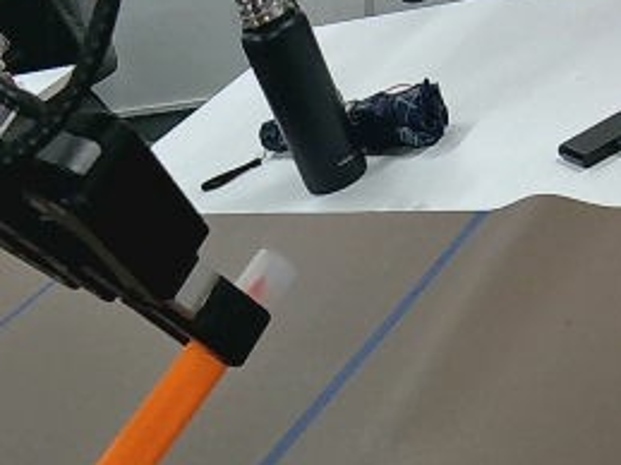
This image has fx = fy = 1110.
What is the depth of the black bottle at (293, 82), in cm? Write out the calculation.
Real span ≈ 6.8 cm
Edges: (267, 95), (328, 67)
Span in pixels = √((328 − 267)² + (95 − 67)²) = 67 px
Depth = focal length × real span / span in pixels = 1110 × 6.8 / 67 = 112.7 cm
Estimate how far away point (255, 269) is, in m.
0.365
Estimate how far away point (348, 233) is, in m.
0.825
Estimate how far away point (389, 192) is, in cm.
111.0
